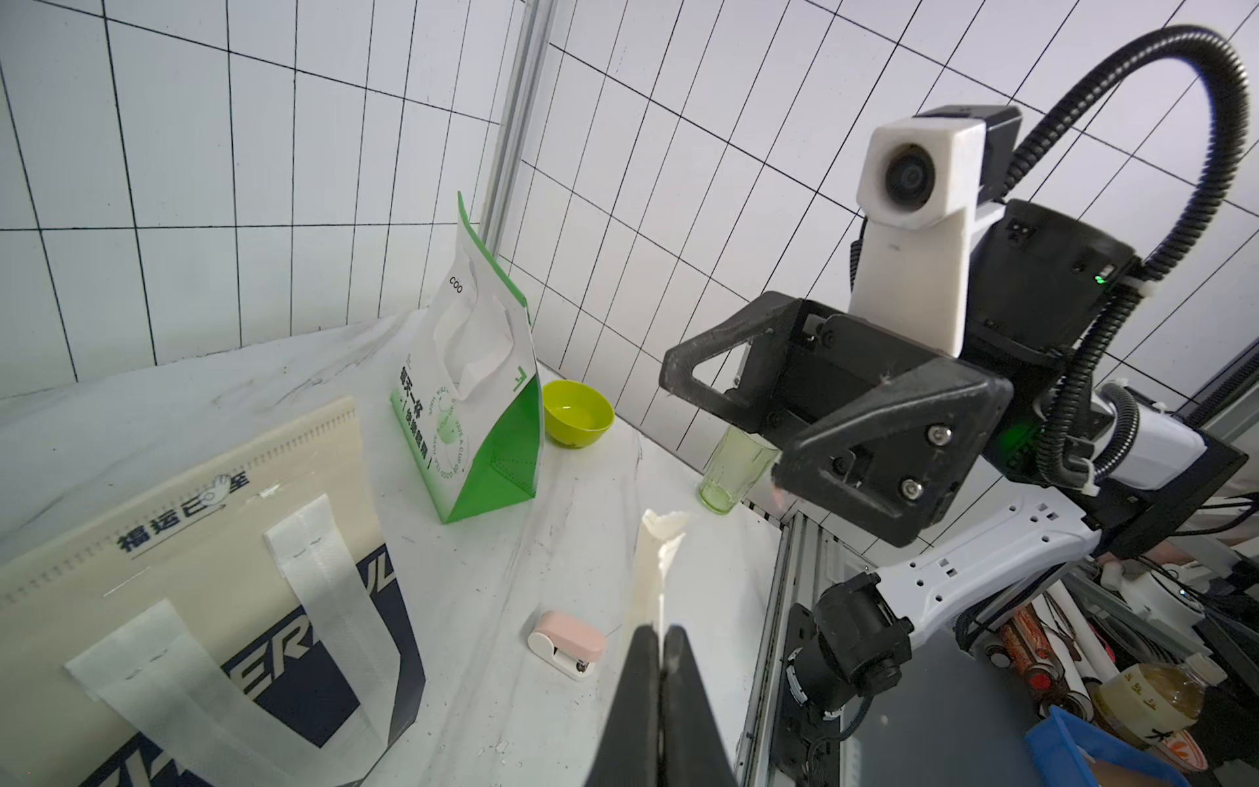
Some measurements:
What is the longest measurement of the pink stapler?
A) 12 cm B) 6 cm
B
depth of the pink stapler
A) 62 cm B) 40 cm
B
